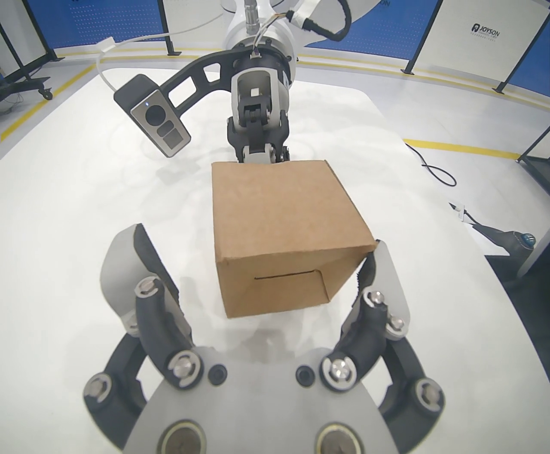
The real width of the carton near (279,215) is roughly 7.9 cm.
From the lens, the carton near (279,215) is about 10.9 cm away.
